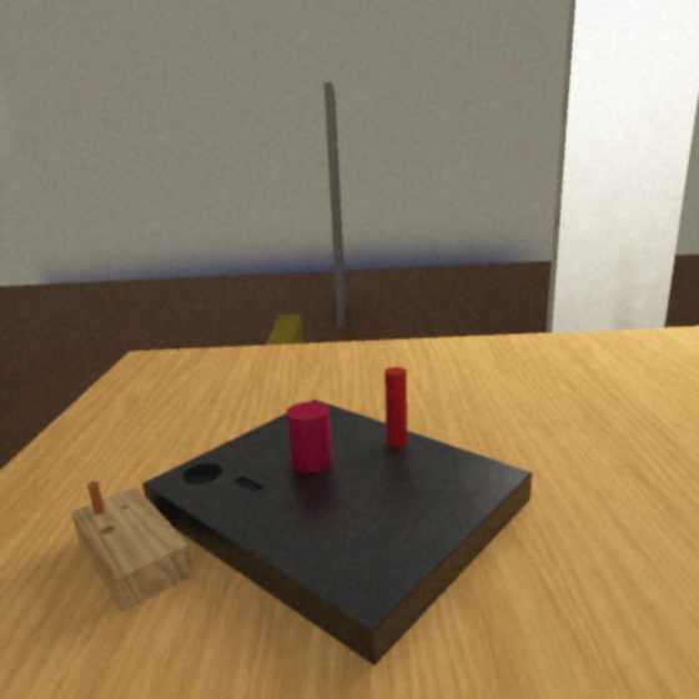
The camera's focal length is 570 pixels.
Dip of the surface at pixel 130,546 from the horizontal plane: 0 degrees
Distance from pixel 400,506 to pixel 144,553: 0.152 m
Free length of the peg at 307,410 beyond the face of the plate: 0.040 m
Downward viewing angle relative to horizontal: 19 degrees
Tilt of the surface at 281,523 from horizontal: 0 degrees
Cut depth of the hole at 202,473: 0.008 m
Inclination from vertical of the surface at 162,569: 0 degrees
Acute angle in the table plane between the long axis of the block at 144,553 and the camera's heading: 39 degrees
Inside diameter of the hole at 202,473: 0.028 m
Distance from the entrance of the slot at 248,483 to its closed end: 0.003 m
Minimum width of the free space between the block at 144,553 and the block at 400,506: 0.005 m
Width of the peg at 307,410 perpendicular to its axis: 0.030 m
